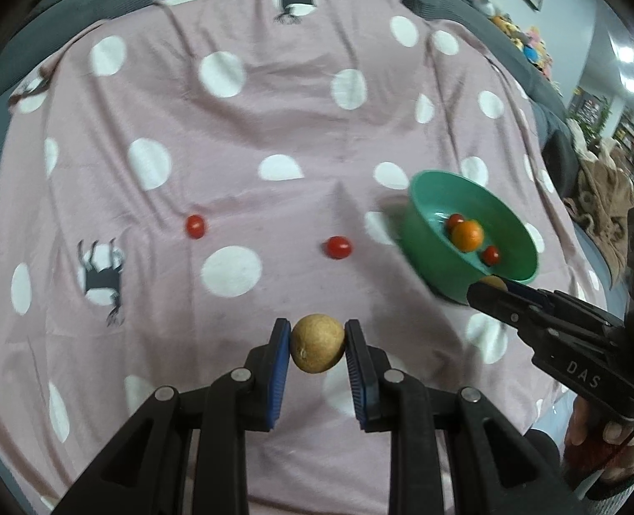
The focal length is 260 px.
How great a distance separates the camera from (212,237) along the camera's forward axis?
0.992 ft

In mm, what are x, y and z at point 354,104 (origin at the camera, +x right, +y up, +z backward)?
(61, 254, -368)

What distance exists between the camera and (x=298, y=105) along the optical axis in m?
0.334

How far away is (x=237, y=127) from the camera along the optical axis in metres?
0.320

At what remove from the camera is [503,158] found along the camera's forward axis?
426 millimetres

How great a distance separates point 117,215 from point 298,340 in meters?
0.279

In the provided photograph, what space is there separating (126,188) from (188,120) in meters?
0.126

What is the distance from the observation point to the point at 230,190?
12.38 inches

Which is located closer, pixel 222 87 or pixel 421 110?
pixel 222 87

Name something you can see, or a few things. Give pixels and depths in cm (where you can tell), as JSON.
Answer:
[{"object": "pink dotted cloth", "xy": [236, 115], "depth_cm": 30.6}, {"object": "tan round fruit", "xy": [318, 343], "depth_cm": 10.4}, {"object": "brown blanket", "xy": [603, 190]}, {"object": "bowl", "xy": [428, 236], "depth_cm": 24.1}]

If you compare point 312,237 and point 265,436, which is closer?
point 265,436

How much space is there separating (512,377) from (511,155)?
47.7cm

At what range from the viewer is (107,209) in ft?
0.750

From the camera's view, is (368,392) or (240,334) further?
(240,334)

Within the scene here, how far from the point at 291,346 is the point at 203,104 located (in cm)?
33.4

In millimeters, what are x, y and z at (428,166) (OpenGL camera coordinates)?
(224, 184, -461)

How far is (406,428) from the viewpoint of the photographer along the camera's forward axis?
0.180ft

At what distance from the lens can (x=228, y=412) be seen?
0.060m
